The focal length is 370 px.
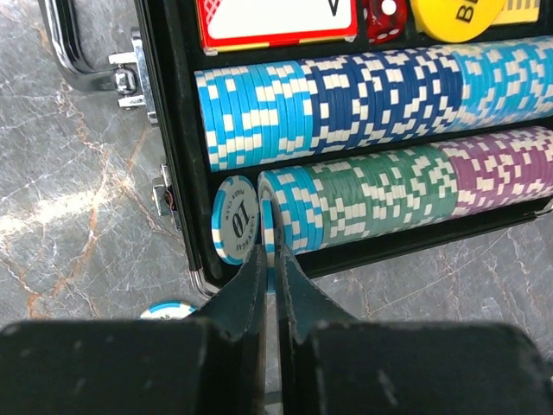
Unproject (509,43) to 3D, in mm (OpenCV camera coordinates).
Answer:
(107, -75, 170)

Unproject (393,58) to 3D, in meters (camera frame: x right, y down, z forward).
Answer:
(0.048, -0.061, 0.153)

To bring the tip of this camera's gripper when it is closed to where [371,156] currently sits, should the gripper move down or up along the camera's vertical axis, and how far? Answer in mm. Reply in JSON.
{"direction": "up", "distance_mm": 41}

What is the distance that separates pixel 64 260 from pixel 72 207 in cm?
2.6

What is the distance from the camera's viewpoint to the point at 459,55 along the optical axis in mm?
159

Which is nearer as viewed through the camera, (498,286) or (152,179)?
(152,179)

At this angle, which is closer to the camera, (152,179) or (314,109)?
(314,109)

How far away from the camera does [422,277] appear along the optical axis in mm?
241

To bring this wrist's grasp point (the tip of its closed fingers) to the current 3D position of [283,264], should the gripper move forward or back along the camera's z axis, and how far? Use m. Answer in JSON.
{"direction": "back", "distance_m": 0.034}

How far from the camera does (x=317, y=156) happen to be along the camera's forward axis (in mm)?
169

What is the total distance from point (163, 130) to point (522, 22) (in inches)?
6.92

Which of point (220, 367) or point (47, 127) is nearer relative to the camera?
point (220, 367)

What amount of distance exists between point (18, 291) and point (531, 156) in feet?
0.83

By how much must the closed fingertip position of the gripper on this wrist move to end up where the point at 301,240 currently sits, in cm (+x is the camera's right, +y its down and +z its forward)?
(1.2, -0.4, 0.6)

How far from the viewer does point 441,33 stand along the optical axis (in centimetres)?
16.2

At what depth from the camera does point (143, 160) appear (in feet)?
0.57

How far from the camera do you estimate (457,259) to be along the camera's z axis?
24.6 centimetres

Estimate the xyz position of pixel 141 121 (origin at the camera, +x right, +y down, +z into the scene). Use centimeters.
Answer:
(-6.1, -3.9, 16.9)

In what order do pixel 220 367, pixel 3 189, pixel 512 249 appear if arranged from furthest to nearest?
pixel 512 249, pixel 3 189, pixel 220 367

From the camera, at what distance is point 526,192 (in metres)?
0.18

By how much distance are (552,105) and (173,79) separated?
17.4 centimetres

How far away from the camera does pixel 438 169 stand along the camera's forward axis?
167 millimetres

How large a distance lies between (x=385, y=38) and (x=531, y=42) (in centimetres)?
7.0

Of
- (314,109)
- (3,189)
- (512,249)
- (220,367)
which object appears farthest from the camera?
(512,249)

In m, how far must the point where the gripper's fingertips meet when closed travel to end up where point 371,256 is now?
0.06

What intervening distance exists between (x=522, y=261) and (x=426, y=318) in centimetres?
8.3

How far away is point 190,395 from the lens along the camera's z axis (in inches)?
1.19
